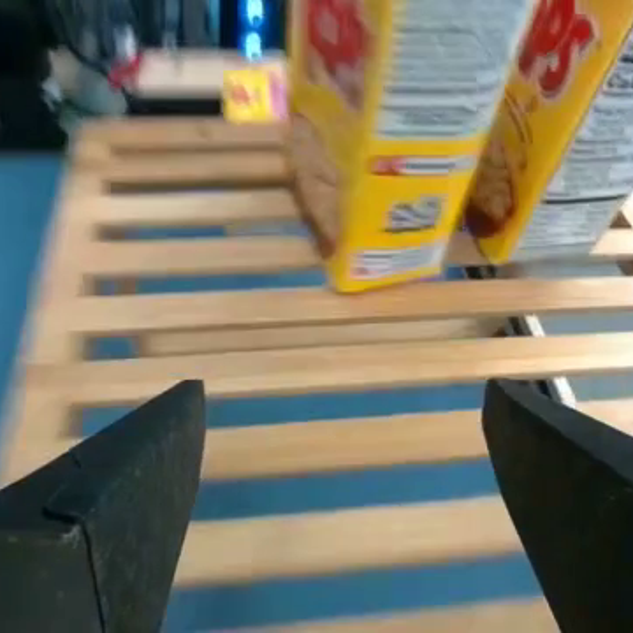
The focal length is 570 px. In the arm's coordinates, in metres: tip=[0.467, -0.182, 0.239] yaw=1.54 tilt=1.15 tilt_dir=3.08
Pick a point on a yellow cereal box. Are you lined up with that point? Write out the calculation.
Yellow cereal box: at (618, 55)
Where the gripper would land, going straight down: (325, 543)
Error right in the image ≈ 0.069 m
Error up in the image ≈ 0.090 m
Image right, in the arm's axes = (cos(yaw), sin(yaw)) = (cos(1.54), sin(1.54)) = (0.031, 1.000)
Image up, in the arm's axes = (-sin(yaw), cos(yaw)) = (-1.000, 0.031)
Move = error right · image right + error up · image up = 0.069 · (0.031, 1.000) + 0.090 · (-1.000, 0.031) = (-0.088, 0.072) m
Goal = tip + move = (0.467, -0.182) + (-0.088, 0.072) = (0.379, -0.110) m
Distance to move = √((-0.088)² + 0.072²) = 0.114 m
Lined up (within 0.02 m)? 0.114 ≥ 0.02, so no
